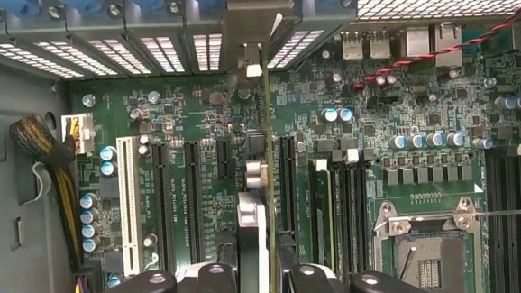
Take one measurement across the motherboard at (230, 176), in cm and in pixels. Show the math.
True size ≈ 28.7 cm
Endpoints: (78, 176), (505, 176)
Apparent size = 505 - 78 = 427 px
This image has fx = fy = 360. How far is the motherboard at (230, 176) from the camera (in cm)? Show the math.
Distance = focal length · true size / apparent size = 360 · 28.7 / 427 = 24.2 cm
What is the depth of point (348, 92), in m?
0.24
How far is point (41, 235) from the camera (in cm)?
19.3
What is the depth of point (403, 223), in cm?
23.6
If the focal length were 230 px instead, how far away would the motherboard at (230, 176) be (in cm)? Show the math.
Distance = focal length · true size / apparent size = 230 · 28.7 / 427 = 15.5 cm
